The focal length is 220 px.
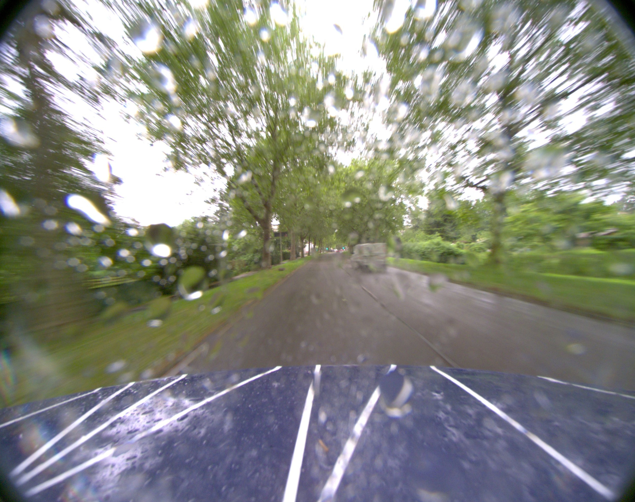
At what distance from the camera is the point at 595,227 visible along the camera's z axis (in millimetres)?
17370

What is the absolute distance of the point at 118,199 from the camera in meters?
8.76

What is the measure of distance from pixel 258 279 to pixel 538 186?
20078 millimetres

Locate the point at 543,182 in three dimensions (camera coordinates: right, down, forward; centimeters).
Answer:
(1569, -492, 1555)

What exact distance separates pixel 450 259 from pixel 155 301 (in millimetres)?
29019

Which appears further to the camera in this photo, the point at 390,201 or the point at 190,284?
the point at 390,201

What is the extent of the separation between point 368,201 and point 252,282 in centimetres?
3324

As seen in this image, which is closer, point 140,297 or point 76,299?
point 76,299

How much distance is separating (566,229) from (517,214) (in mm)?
3823

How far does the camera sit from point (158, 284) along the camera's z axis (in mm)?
14904

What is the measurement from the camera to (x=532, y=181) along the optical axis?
16568 mm

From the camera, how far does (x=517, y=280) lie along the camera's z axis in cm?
827

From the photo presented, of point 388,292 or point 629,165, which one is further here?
point 629,165

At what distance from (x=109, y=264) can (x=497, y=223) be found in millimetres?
19555

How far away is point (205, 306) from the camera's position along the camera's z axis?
6.24 meters

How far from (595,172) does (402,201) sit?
79.5ft

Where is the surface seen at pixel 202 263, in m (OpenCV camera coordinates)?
(-9.26, 0.81, 17.78)

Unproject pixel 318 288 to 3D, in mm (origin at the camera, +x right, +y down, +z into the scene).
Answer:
(1, 1516, 9766)

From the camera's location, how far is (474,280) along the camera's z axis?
8658mm

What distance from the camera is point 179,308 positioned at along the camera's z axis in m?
6.20

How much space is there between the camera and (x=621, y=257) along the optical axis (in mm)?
14293

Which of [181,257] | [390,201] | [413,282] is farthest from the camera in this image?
[390,201]

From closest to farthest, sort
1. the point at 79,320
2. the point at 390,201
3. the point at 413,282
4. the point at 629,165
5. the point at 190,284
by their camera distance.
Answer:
1. the point at 79,320
2. the point at 413,282
3. the point at 629,165
4. the point at 190,284
5. the point at 390,201
